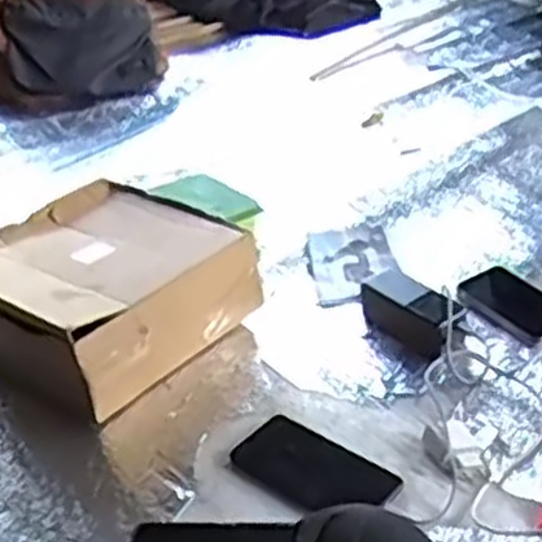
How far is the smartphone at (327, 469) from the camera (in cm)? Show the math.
Edge pixels: (249, 434), (384, 504)
True size across the view ≈ 14.3 cm
Size in the image = sqrt((384 - 249)^2 + (504 - 434)^2) = 152 px
Focal length ≈ 910 px
Depth = focal length * true size / size in the image = 910 * 14.3 / 152 = 85.6 cm
